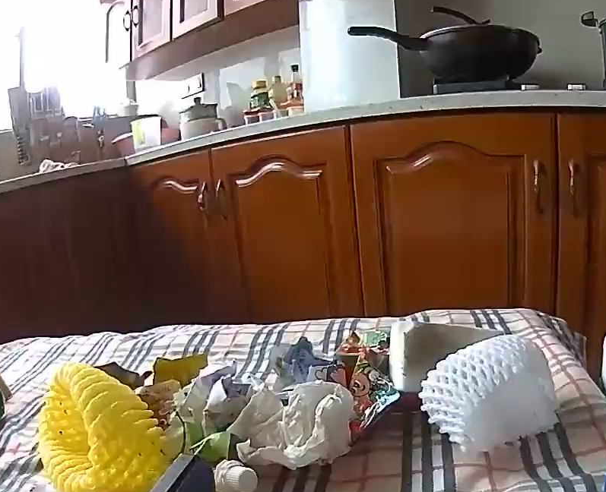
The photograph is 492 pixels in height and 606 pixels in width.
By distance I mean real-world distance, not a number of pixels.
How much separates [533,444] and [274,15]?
60.26 inches

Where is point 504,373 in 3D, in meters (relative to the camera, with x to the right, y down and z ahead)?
(0.105, 0.066, 0.223)

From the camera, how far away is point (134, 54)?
171.1cm

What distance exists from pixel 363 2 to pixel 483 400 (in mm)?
1229

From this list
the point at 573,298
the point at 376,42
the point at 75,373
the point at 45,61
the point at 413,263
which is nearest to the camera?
the point at 75,373

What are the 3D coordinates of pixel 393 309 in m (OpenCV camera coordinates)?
(0.196, 0.138, 0.999)

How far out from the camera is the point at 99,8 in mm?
1790

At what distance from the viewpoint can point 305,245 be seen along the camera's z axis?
109.4cm

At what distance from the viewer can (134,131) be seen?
63.87 inches

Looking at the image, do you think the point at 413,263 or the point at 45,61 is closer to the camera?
the point at 413,263

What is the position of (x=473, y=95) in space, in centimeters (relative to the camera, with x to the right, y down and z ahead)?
(29.6, -28.6, 78.9)

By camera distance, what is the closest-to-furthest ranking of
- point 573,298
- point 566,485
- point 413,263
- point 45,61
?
point 566,485, point 573,298, point 413,263, point 45,61

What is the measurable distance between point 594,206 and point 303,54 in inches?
36.92

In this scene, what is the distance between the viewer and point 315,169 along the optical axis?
1.03 metres

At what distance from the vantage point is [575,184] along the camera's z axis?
729mm

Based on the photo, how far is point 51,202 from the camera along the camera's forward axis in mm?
1233

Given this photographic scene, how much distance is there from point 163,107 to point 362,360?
6.459 feet

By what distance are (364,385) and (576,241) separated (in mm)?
648

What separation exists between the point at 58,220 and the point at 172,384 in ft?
3.79

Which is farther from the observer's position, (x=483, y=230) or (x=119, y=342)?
(x=483, y=230)

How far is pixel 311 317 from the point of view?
3.711 ft

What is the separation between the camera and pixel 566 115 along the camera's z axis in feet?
2.33

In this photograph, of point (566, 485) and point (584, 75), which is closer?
point (566, 485)
